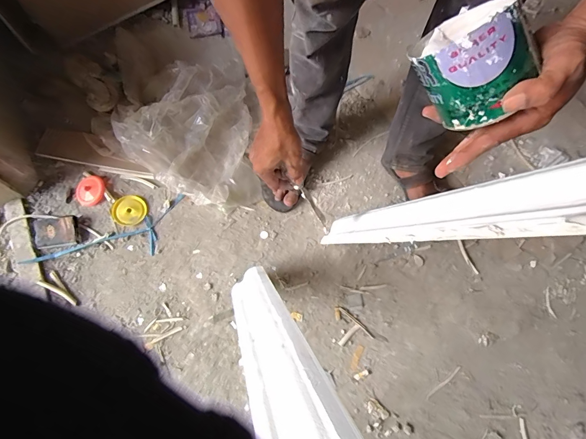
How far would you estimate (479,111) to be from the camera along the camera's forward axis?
32.4 centimetres

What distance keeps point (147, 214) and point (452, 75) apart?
2.517 feet

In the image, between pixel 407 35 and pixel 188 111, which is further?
pixel 407 35

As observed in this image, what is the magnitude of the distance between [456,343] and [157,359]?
681 millimetres

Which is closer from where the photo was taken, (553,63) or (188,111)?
(553,63)

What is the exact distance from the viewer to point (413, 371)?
0.757 metres

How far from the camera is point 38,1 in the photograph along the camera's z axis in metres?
0.929

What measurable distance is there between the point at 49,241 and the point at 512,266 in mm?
1138

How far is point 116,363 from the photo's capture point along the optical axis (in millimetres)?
733

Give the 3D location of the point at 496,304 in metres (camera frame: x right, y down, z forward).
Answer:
(0.490, 0.205, 0.810)

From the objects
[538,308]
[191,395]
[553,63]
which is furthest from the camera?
[538,308]

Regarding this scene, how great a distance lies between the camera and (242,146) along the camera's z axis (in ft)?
2.906

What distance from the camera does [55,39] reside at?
1045 mm

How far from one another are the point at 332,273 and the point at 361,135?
408 millimetres

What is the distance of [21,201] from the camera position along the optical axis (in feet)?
2.775

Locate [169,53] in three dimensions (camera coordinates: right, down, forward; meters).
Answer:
(-0.378, -0.510, 1.031)

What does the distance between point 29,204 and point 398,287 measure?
0.947 metres

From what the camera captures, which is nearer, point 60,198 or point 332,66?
point 332,66

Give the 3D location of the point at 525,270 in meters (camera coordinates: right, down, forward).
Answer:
(0.574, 0.127, 0.829)

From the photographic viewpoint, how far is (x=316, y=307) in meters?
0.806

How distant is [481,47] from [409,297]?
2.065ft

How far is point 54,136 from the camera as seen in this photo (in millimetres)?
901

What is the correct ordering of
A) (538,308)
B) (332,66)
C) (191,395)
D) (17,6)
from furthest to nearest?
(17,6)
(538,308)
(191,395)
(332,66)
